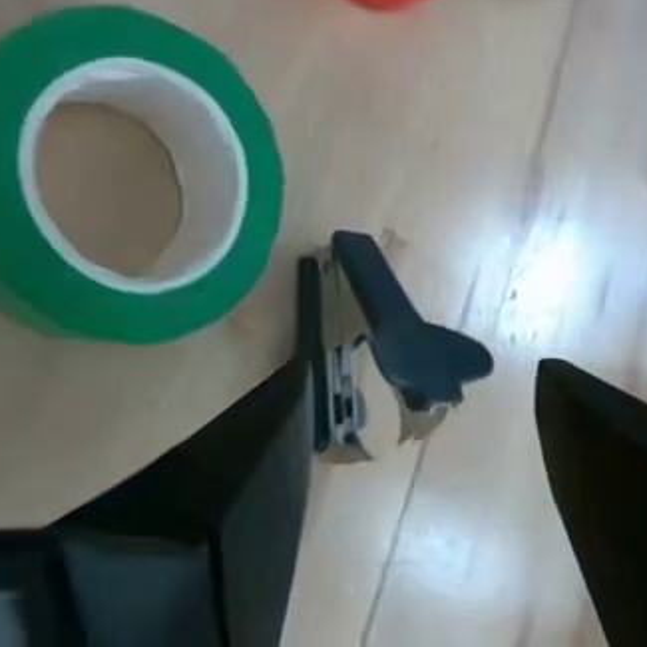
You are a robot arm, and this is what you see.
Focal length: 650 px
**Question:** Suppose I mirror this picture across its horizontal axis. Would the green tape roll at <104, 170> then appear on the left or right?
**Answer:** Left

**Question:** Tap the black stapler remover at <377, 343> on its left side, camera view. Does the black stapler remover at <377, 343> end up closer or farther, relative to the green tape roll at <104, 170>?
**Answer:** Farther

